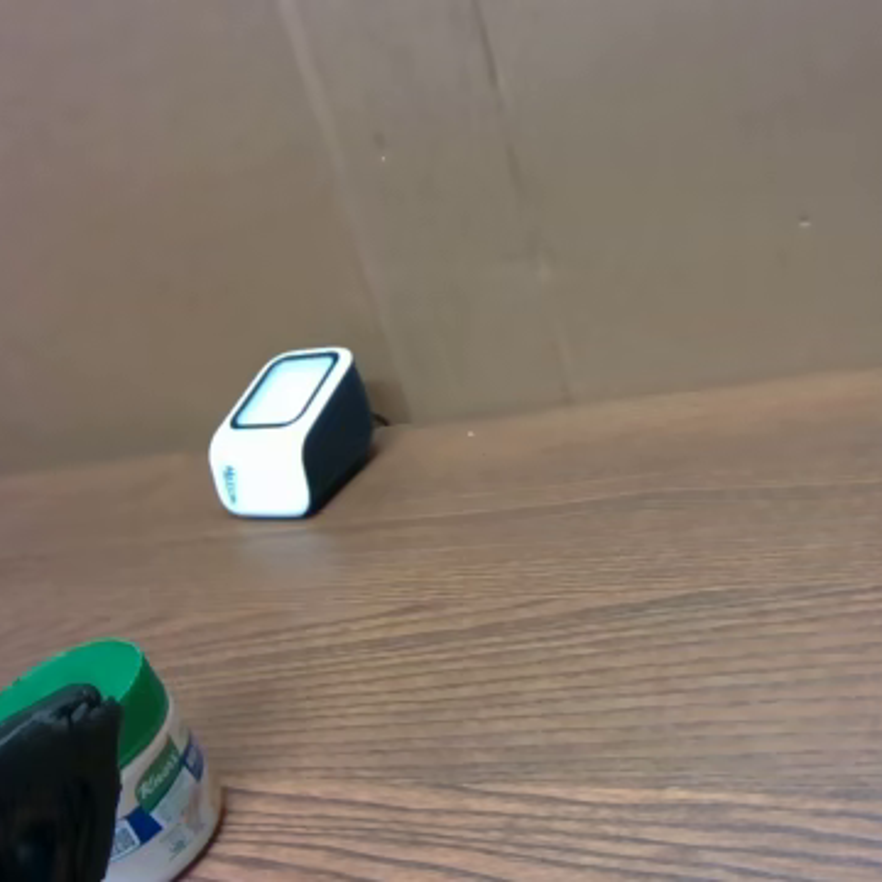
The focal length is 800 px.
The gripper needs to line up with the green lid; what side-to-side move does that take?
left 173 mm
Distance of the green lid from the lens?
315 mm
